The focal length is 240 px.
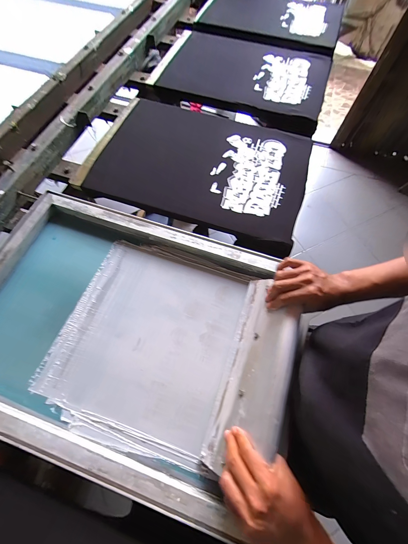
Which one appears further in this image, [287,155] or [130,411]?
[287,155]

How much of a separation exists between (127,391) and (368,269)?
1.579ft

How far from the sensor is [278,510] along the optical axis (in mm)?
272

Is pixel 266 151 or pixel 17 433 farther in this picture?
pixel 266 151

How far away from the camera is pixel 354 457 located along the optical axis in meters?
0.222

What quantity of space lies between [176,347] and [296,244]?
4.905 ft

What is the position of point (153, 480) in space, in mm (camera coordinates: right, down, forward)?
(-76, 316, 360)

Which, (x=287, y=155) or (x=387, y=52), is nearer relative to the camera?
(x=287, y=155)

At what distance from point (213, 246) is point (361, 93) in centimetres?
205.3

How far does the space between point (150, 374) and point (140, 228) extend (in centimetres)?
31.6

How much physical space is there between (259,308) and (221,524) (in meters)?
0.324

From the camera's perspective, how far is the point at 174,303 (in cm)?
50.2

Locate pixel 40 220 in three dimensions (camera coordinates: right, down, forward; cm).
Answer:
(-39.3, -12.4, 57.1)

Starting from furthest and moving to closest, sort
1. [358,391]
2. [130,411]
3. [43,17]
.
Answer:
[43,17], [130,411], [358,391]

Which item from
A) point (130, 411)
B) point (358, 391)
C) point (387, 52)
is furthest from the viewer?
point (387, 52)

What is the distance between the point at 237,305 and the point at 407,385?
319 millimetres

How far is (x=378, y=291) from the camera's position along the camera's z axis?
39.7 cm

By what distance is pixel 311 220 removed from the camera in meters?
1.782

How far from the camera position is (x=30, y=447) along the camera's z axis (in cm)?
37.7

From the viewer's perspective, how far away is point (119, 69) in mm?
807

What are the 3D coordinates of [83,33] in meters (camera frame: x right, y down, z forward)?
(-0.603, -1.194, 1.186)

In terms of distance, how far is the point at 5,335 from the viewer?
0.481m

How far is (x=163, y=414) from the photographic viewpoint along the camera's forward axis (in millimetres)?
417
